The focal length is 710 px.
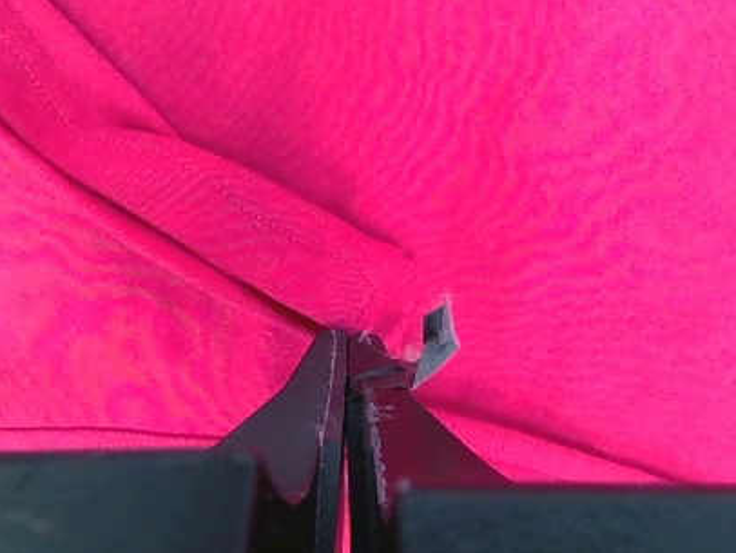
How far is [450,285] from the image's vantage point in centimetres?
16.5

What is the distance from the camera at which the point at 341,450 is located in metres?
0.092

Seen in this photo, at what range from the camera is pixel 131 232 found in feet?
0.514

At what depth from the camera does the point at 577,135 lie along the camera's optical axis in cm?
15.8

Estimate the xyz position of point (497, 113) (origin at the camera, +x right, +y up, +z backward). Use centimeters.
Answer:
(2.9, 3.6, -15.7)

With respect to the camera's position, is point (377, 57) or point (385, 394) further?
point (377, 57)

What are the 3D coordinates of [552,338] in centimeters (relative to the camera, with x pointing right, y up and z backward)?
(4.3, -1.5, -16.8)

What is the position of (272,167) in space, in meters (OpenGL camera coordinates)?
(-0.021, 0.024, -0.158)

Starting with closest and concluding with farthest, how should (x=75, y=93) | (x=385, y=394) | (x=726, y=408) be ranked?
(x=385, y=394) < (x=75, y=93) < (x=726, y=408)

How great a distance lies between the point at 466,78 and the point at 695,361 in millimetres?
87

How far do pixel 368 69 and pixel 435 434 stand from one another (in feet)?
0.294

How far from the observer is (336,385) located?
11.4 centimetres

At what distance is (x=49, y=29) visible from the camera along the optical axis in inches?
5.88

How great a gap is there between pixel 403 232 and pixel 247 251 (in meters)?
0.035

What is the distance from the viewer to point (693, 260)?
165 mm

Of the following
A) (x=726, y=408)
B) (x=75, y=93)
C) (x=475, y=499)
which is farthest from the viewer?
(x=726, y=408)

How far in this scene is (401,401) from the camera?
10.8cm

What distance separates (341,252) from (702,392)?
0.309 feet

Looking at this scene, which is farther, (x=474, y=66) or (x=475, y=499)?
(x=474, y=66)

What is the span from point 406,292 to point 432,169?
0.093 feet

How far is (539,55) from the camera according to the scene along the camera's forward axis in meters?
0.155

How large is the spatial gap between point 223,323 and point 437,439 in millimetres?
85

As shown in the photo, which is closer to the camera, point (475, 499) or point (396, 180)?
point (475, 499)
